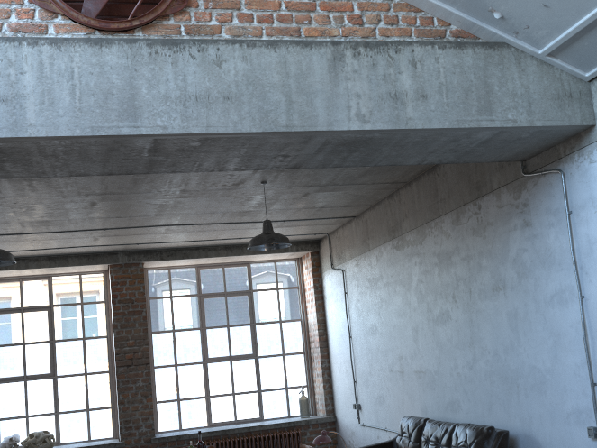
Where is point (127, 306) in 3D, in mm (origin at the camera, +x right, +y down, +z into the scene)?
(-2821, 1354, 13229)

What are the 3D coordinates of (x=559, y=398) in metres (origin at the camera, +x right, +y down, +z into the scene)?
(2.26, 1.51, 6.80)

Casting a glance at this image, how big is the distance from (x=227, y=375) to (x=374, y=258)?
14.1 ft

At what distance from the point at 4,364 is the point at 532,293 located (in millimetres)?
9519

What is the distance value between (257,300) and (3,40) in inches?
384

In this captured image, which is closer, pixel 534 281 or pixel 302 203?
pixel 534 281

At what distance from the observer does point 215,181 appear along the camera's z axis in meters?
8.92

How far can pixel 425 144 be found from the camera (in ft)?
20.5

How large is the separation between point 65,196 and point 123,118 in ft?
13.1

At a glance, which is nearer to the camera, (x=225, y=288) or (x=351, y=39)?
(x=351, y=39)

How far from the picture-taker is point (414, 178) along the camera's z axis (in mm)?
9709

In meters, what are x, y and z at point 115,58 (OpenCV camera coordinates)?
(-1.21, -1.10, 5.35)

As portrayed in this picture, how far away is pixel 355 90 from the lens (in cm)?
571

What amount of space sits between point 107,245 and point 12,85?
752 centimetres

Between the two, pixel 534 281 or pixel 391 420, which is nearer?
pixel 534 281

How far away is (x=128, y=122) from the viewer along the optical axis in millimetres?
5292

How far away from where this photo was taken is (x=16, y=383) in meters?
13.4

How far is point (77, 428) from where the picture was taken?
1344cm

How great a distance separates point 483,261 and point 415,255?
5.87ft

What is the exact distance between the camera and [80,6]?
225 inches

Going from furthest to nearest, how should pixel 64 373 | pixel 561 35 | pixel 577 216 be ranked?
1. pixel 64 373
2. pixel 577 216
3. pixel 561 35

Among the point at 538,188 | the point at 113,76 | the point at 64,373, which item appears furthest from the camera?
the point at 64,373

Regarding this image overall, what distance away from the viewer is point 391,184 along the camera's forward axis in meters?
9.95
